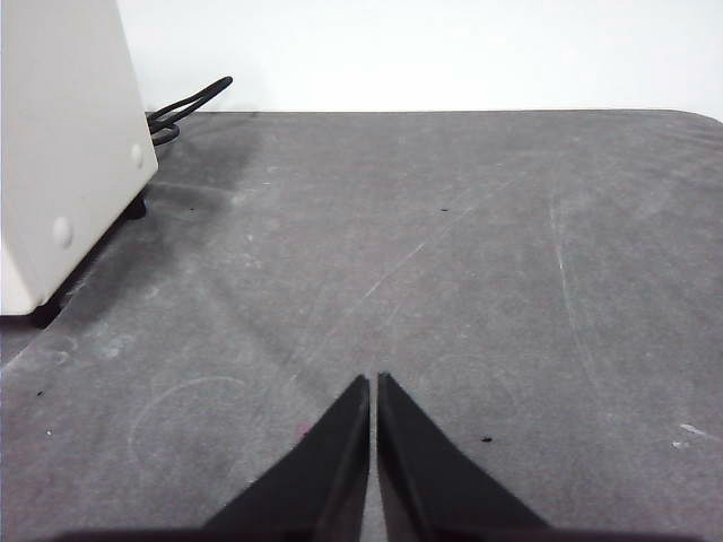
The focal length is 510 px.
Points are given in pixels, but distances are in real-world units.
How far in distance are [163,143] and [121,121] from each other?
21.1 cm

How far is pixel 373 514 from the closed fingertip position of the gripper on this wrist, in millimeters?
121

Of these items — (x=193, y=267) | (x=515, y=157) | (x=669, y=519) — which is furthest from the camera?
(x=515, y=157)

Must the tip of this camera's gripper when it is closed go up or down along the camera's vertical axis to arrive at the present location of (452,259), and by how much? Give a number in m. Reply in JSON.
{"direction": "up", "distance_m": 0.037}

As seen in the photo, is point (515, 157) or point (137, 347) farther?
point (515, 157)

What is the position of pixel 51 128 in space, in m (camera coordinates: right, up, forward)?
(-0.187, 0.083, 0.300)

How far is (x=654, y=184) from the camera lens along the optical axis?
492 mm

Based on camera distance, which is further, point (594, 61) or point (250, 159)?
point (594, 61)

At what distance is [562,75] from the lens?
651 millimetres

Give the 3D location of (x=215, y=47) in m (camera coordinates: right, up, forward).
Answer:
(-0.194, 0.276, 0.638)

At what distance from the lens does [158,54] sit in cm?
64.4

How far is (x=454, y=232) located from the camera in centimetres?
41.8

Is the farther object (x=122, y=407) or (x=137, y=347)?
(x=137, y=347)

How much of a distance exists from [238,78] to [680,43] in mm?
551

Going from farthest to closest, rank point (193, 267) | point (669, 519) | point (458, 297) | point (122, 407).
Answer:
point (193, 267), point (458, 297), point (122, 407), point (669, 519)

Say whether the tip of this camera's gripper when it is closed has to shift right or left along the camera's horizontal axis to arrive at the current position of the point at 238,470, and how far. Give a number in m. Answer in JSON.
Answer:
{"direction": "left", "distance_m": 0.062}

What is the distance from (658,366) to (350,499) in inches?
10.27

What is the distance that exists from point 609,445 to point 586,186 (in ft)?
1.003

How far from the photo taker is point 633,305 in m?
0.336

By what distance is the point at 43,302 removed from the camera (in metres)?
0.295

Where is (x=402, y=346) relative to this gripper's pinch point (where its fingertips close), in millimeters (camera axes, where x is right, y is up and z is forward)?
(18, -17, 182)

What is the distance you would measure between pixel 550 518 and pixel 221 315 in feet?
0.719

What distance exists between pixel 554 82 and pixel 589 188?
0.781 feet

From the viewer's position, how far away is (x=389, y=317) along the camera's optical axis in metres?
0.327

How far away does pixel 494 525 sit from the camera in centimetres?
6.6

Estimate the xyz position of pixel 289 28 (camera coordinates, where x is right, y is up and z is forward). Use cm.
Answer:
(-9.9, 29.4, 62.5)

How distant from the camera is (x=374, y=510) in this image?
220 millimetres
